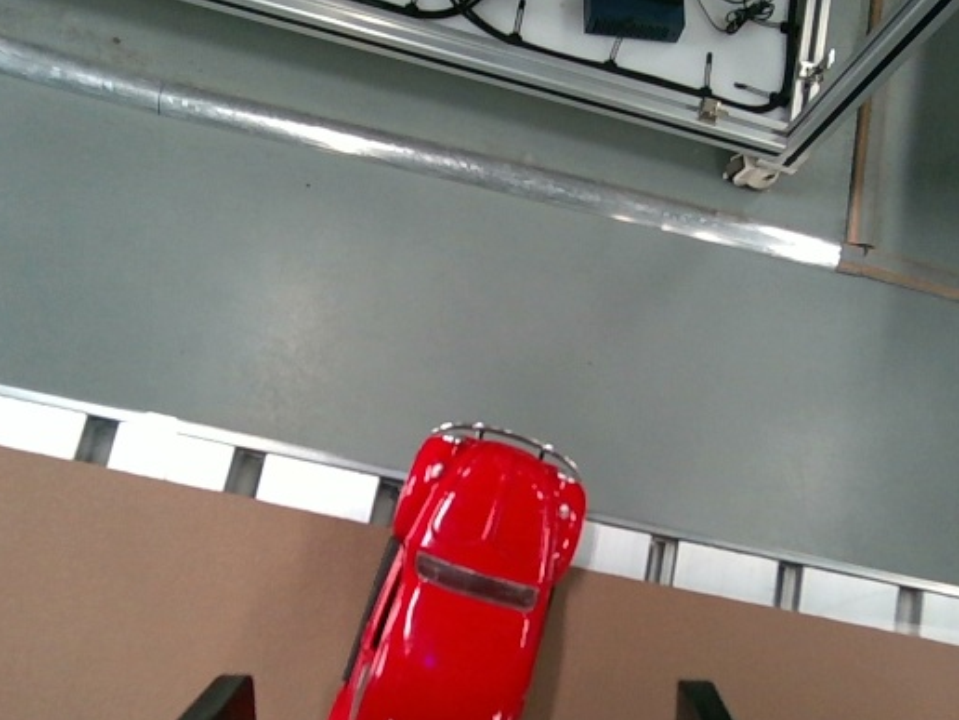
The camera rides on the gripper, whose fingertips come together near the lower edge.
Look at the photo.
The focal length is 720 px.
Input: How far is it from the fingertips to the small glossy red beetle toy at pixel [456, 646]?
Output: roughly 1.2 centimetres
